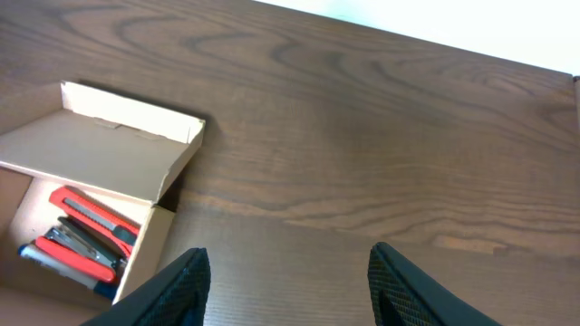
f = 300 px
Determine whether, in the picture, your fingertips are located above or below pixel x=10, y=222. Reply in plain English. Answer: In the picture, the fingertips are below pixel x=10, y=222.
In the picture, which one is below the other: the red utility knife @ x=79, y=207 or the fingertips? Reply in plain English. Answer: In the picture, the fingertips are below the red utility knife @ x=79, y=207.
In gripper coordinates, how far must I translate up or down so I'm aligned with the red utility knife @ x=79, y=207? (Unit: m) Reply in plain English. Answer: The up/down offset of the red utility knife @ x=79, y=207 from the tool axis, in gripper coordinates, is 0.136m down.
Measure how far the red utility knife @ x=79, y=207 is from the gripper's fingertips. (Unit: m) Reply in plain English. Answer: The straight-line distance between the gripper tips and the red utility knife @ x=79, y=207 is 0.383m.
